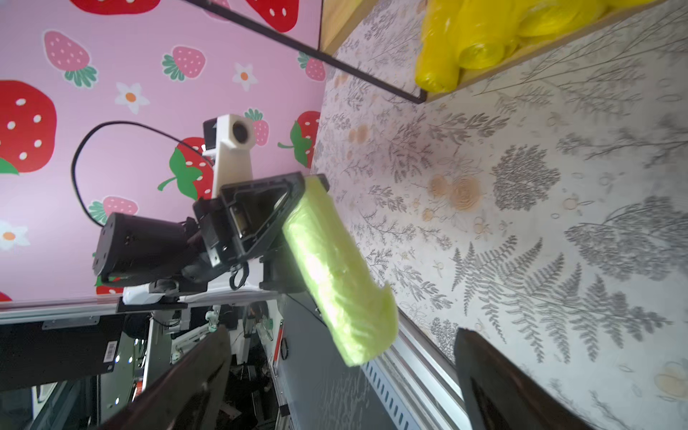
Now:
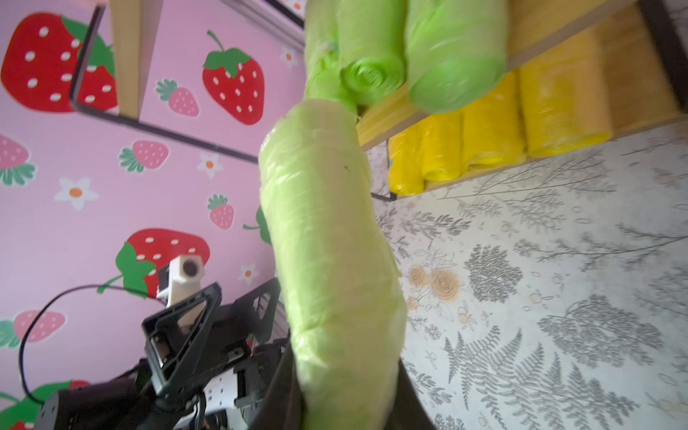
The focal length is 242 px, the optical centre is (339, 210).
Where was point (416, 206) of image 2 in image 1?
[448, 108]
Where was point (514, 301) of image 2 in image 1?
[541, 209]
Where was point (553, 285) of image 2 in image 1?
[598, 187]
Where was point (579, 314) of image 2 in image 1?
[624, 220]
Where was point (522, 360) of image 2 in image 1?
[535, 271]
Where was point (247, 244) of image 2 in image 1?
[281, 163]
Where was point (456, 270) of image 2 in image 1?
[480, 176]
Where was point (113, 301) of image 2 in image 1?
[171, 198]
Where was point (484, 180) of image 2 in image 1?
[537, 61]
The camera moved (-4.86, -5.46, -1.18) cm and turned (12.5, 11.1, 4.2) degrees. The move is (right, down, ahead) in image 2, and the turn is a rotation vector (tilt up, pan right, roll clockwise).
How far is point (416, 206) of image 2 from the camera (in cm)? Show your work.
Same point in image 1: (448, 108)
Lens distortion: small, but non-square pixels can throw off triangulation
Depth: about 37.5 cm
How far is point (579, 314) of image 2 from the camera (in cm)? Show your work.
Same point in image 1: (624, 220)
Lens distortion: small, but non-square pixels can throw off triangulation
Depth: about 22.5 cm
